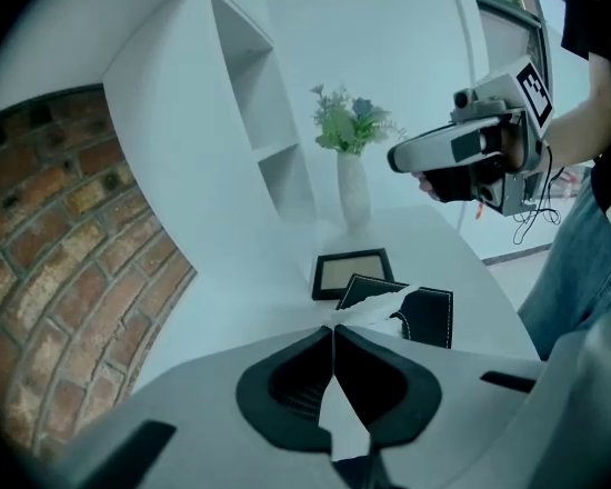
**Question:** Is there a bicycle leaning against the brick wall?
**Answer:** No, there is no bicycle leaning against the brick wall.

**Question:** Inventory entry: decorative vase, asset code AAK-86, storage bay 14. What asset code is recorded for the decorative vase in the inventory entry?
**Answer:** The asset code recorded for the decorative vase is AAK-86.

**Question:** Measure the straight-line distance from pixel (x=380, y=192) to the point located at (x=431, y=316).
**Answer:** Around 44.7 cm

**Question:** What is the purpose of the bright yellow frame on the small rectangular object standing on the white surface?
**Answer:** The frame is black, not yellow.

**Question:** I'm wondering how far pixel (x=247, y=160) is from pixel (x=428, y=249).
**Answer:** Around 37.4 cm

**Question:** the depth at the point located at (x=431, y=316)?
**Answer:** Around 13.1 cm

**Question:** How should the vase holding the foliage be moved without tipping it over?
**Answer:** Keep it upright and grip it firmly.

